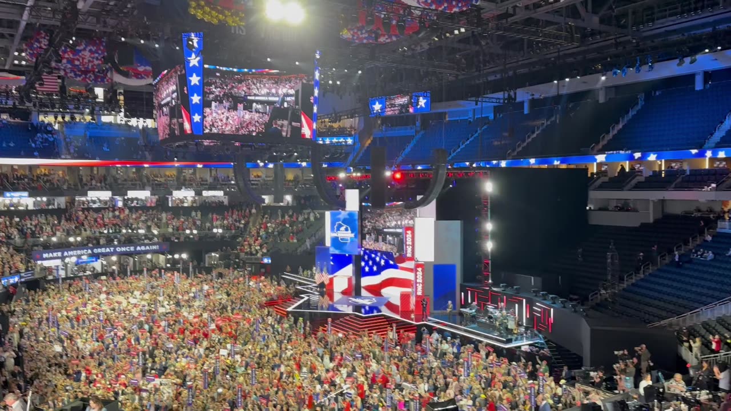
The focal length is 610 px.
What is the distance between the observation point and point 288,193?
130ft

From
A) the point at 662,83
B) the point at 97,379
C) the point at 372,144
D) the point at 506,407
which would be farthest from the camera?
the point at 372,144

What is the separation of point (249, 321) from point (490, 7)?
1158 cm

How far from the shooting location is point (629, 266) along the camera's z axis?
2191cm

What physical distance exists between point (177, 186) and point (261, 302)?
59.2 feet

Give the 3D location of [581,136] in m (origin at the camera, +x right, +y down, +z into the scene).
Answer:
(9.52, -3.03, 26.67)

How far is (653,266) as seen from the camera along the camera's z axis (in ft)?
70.0

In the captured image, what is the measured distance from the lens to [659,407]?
35.7ft

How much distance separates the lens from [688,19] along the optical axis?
68.3 feet

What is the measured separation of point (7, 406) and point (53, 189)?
88.5 feet

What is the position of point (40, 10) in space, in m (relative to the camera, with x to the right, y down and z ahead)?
(-9.95, -5.97, 18.53)

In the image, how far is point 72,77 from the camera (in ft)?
74.1

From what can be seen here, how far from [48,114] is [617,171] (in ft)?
98.5

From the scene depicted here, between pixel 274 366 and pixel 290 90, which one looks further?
pixel 290 90

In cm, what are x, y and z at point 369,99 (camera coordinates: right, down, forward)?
(20, -494, 2823)

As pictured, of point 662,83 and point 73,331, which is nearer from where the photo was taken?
point 73,331

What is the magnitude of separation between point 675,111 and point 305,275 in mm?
18387

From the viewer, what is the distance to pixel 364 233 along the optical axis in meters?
27.7

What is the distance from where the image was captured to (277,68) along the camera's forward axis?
19.1 m

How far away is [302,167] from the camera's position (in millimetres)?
45031

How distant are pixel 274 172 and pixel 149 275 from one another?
14576 mm

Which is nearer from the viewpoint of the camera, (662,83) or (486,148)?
(662,83)

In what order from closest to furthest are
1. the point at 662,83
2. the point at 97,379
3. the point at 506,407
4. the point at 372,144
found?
1. the point at 506,407
2. the point at 97,379
3. the point at 662,83
4. the point at 372,144
